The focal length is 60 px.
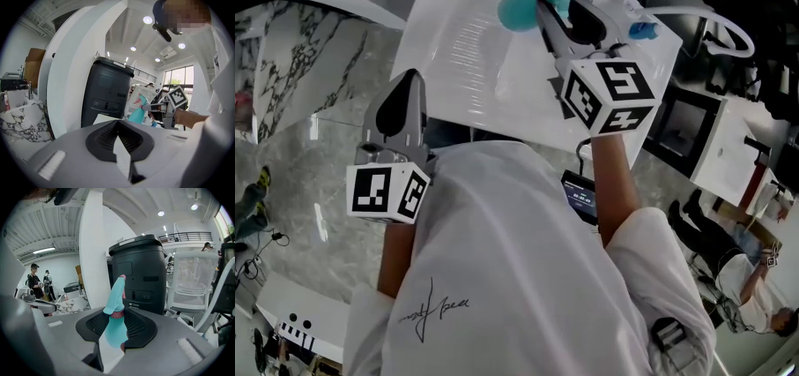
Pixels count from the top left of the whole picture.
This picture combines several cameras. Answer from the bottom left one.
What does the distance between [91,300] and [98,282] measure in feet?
0.629

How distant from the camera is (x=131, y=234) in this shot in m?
2.101

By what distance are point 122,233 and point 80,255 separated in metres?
2.156

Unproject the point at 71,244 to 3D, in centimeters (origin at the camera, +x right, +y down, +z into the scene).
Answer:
(-262.9, -203.4, 222.5)

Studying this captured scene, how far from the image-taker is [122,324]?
97mm

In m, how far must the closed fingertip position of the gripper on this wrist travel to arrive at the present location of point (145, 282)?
0.388

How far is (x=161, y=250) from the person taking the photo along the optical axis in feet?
1.114

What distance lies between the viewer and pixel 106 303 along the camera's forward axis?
22.58 inches

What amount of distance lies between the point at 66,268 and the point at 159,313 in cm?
452.8

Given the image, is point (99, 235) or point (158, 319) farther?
point (99, 235)

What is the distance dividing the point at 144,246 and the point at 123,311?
46.5 centimetres

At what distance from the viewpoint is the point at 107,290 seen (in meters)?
0.576

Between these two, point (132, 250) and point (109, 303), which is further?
point (132, 250)

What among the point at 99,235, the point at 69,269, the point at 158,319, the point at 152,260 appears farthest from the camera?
the point at 69,269

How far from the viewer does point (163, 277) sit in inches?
14.43

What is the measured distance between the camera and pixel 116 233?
1592 millimetres

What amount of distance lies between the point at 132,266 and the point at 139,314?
0.427m

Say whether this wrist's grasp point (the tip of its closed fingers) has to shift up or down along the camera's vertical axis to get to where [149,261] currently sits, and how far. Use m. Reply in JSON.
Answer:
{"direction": "up", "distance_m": 0.199}

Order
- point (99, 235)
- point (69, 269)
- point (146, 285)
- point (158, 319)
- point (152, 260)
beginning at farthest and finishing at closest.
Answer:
point (69, 269)
point (99, 235)
point (146, 285)
point (152, 260)
point (158, 319)

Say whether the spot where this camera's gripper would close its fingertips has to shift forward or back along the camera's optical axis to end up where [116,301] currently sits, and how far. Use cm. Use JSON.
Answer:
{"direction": "back", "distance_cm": 2.1}

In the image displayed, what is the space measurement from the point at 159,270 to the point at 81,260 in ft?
2.035

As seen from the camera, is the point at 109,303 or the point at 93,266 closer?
the point at 109,303

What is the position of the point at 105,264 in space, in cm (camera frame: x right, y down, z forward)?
(-12.8, -16.5, 54.1)

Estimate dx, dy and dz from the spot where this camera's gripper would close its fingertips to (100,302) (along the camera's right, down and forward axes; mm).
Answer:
(-168, 180, 427)

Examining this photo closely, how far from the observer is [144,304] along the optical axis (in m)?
0.448

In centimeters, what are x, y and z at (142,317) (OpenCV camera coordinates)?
(3.1, 4.6, 5.8)

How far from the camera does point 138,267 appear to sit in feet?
1.393
